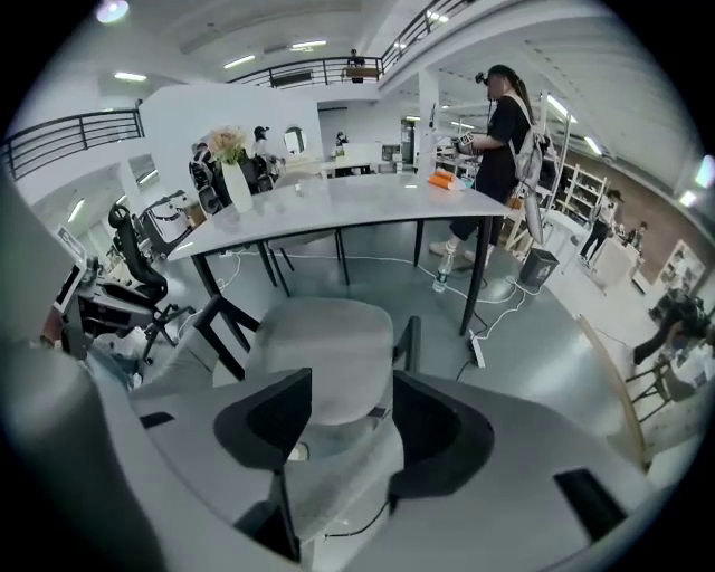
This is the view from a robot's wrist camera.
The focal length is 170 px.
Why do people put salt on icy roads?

To melt the ice

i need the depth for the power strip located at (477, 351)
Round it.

Approx. 75 centimeters

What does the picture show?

A fisheye view of a bright indoor workspace, with a grey chair in front of a white table, a vase of flowers on it, and several people around the room.

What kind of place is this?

A large open indoor workspace

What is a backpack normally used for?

Carrying belongings on your back

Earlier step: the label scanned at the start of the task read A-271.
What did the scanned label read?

The scanned label read A-271.

